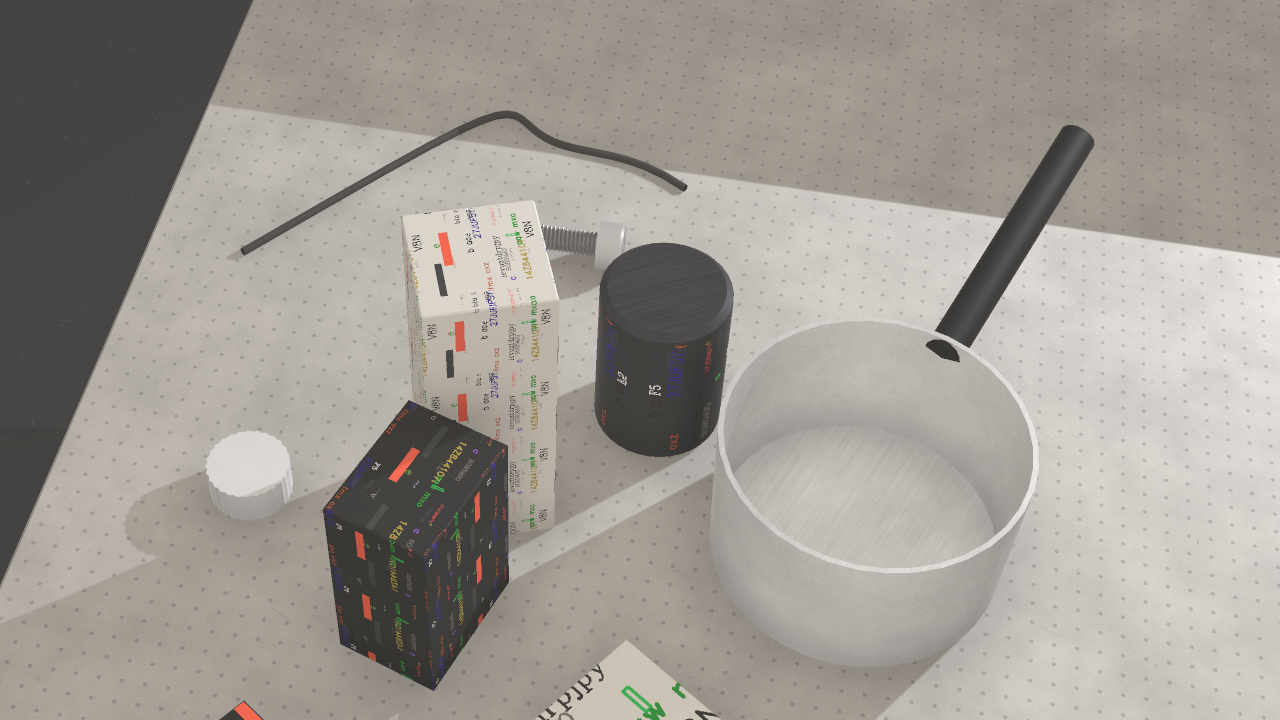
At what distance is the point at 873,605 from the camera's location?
1.02 m

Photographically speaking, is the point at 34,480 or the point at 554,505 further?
the point at 34,480

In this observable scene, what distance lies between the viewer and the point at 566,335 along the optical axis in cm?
121.4

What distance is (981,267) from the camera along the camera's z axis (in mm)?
1126

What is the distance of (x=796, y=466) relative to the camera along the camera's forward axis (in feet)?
3.79

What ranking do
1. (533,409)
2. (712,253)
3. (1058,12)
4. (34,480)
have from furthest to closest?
1. (34,480)
2. (1058,12)
3. (712,253)
4. (533,409)

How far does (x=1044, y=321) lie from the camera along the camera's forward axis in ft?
4.07

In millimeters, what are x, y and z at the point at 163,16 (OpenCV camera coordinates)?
(-651, -470, 2731)

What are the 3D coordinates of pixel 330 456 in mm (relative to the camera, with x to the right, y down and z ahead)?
(-178, 55, 1148)

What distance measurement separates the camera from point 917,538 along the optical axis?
3.692ft

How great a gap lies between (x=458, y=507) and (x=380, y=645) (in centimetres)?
11.4

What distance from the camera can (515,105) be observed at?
134.1 centimetres

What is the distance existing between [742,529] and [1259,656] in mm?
298

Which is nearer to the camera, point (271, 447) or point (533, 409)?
point (533, 409)

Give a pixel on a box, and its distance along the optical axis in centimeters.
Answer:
[419, 543], 96.1 centimeters

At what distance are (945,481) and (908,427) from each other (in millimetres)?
38

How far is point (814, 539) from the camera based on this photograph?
1.12 meters

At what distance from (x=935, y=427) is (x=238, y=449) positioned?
397 millimetres
